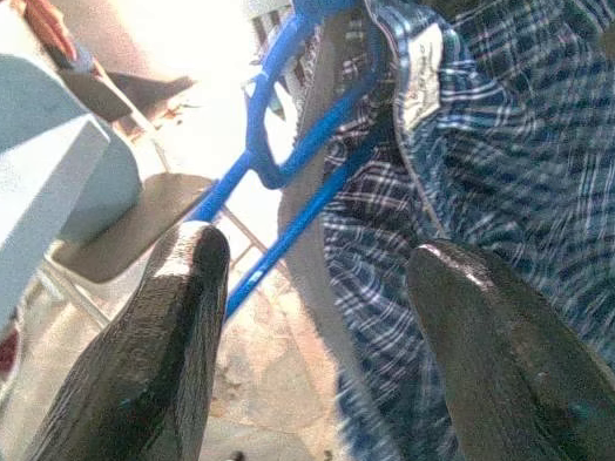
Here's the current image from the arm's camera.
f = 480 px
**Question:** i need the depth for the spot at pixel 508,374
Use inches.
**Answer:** 2.6

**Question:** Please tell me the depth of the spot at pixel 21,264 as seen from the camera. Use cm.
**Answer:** 39.3

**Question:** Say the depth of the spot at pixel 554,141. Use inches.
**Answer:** 9.6

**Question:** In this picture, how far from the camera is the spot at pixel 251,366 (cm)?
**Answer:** 117.2

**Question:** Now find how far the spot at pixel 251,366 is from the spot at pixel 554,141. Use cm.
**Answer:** 103.8

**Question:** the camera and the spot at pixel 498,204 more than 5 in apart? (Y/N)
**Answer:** Y

